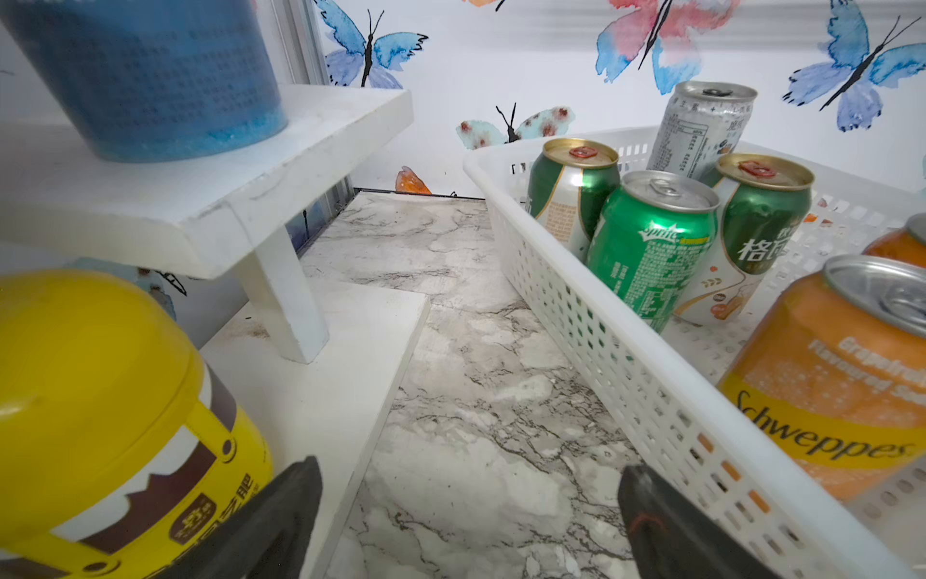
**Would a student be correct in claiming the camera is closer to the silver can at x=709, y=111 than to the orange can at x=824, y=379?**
no

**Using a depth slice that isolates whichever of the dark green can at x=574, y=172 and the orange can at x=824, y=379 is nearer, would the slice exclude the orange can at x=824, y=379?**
no

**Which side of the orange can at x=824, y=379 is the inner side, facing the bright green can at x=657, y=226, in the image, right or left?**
left

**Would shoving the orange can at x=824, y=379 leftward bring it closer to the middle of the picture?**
yes

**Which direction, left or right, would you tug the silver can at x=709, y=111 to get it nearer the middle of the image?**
left

